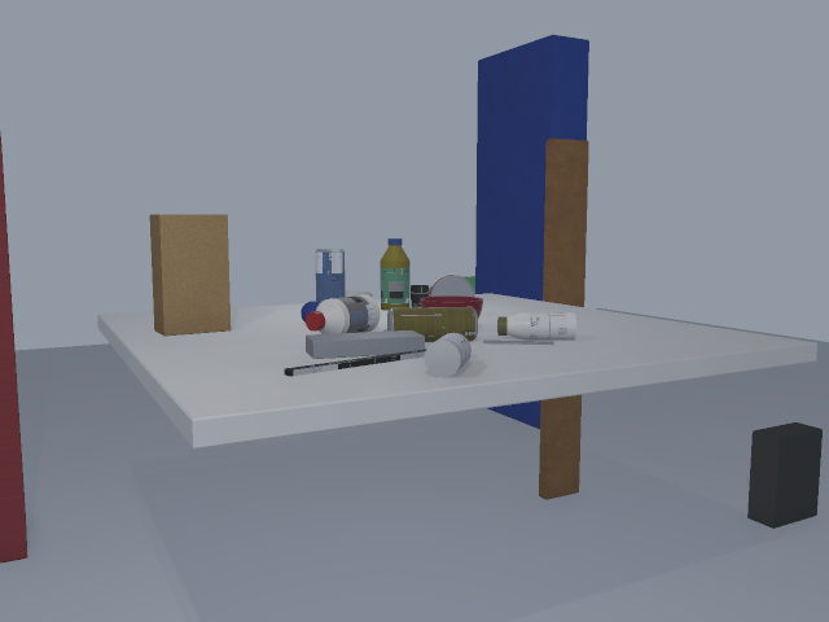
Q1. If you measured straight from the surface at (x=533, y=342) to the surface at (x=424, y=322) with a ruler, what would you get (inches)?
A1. 6.6

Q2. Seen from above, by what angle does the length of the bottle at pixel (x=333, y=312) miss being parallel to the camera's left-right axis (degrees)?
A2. 54

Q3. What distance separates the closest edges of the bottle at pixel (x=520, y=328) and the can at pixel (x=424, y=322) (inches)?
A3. 1.4

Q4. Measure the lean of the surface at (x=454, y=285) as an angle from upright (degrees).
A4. 0

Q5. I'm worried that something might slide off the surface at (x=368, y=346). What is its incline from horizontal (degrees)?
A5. 89

